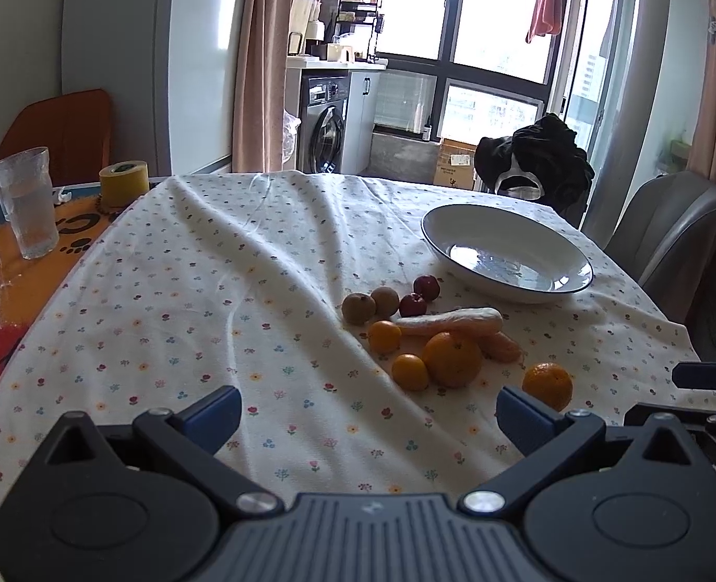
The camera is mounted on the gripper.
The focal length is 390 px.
The distance from the camera to point column 452, row 580 is 4.0 cm.
The segment joining point column 295, row 150 and point column 154, row 244 has a length of 142.8 cm.
The distance from the camera to point column 140, row 3 comes out to 70.8 cm.
The distance between the lens and point column 428, row 235 is 39.6 cm.
Comparing point column 154, row 244 and point column 295, row 150, the more distant object is point column 295, row 150.
